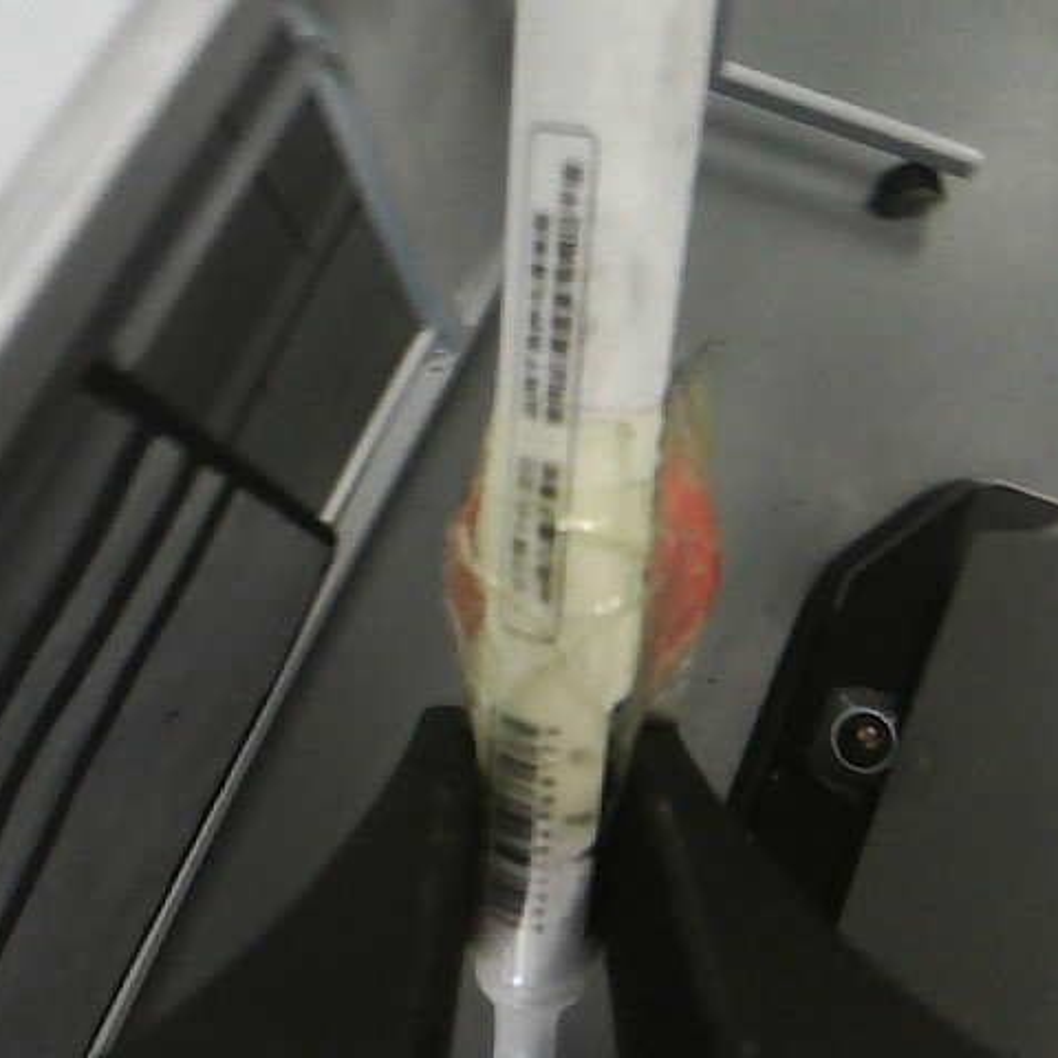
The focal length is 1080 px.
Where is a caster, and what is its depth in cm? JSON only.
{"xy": [909, 192], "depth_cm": 108.1}
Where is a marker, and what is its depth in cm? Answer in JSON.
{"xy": [605, 265], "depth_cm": 8.3}
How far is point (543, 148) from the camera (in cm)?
8.0
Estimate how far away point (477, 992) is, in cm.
13.6
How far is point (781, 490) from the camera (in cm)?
105.5
